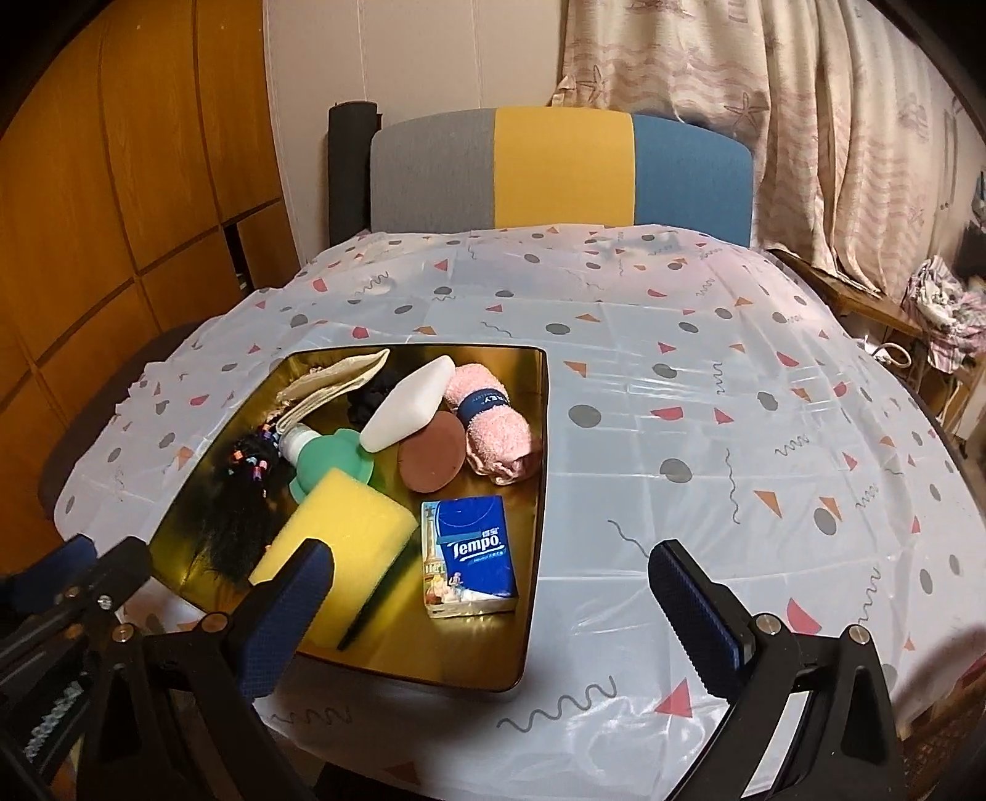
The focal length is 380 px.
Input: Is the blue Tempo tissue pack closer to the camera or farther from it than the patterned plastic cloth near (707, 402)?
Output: closer
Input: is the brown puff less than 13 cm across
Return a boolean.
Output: true
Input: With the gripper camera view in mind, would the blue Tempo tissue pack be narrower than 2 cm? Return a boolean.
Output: false
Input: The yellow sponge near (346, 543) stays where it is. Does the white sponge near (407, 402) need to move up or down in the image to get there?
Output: down
